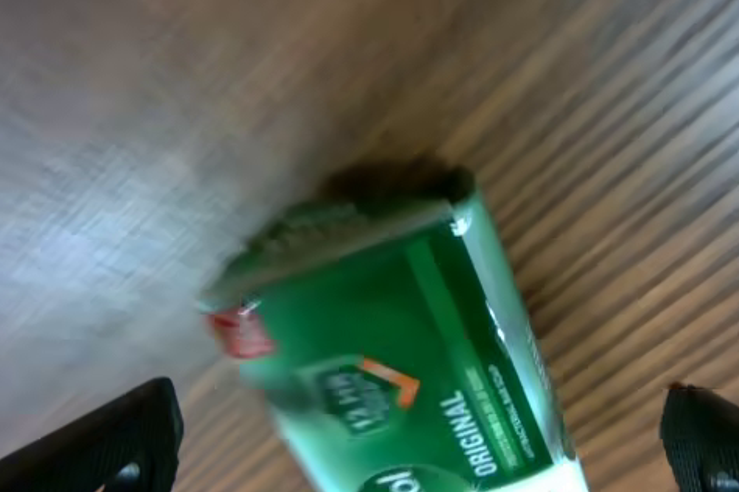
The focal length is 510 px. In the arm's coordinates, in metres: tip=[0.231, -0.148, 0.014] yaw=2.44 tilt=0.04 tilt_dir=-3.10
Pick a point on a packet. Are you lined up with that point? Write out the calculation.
Packet: at (394, 361)
Where the gripper would land: (432, 401)
Offset right in the picture ≈ -0.008 m
Offset up in the picture ≈ 0.009 m
Picture right, in the arm's axes = (cos(yaw), sin(yaw)) = (cos(2.44), sin(2.44)) = (-0.764, 0.645)
Picture up, in the arm's axes = (-sin(yaw), cos(yaw)) = (-0.645, -0.764)
Move = offset right * picture right + offset up * picture up = -0.008 * (-0.764, 0.645) + 0.009 * (-0.645, -0.764) = (0.000, -0.012) m
Goal = tip + move = (0.231, -0.148) + (0.000, -0.012) = (0.231, -0.160) m
Length of the move = sqrt(0.000^2 + (-0.012)^2) = 0.012 m
Lined up (within 0.02 m)? 0.012 < 0.02, so yes
